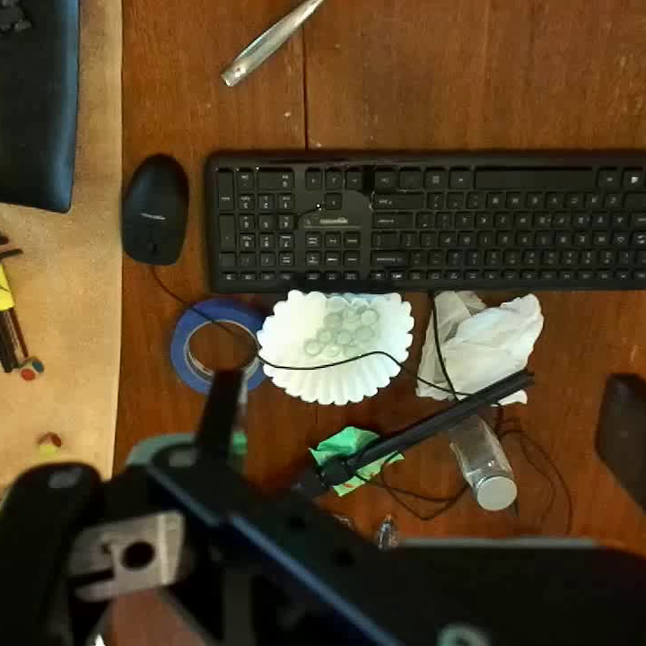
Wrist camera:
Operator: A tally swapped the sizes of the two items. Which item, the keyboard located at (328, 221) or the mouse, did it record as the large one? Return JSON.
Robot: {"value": "the mouse"}
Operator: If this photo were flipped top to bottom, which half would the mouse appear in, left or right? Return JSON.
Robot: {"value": "left"}
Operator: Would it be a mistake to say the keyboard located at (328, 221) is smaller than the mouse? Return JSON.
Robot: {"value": "yes"}
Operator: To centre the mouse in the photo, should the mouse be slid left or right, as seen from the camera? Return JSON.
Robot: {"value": "right"}
